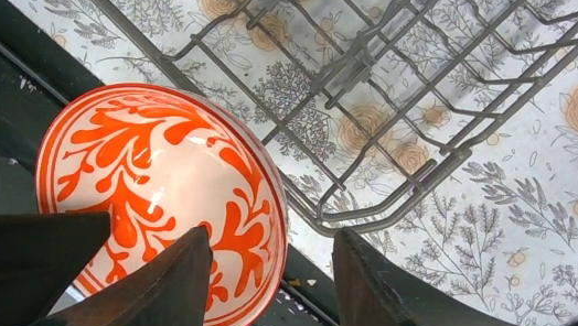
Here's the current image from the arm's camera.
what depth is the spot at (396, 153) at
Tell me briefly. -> The depth is 14.8 inches.
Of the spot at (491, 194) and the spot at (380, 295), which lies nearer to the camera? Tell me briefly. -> That's the spot at (380, 295).
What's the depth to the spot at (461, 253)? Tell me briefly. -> 15.2 inches, roughly.
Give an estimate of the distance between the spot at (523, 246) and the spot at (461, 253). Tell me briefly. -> approx 1.9 inches
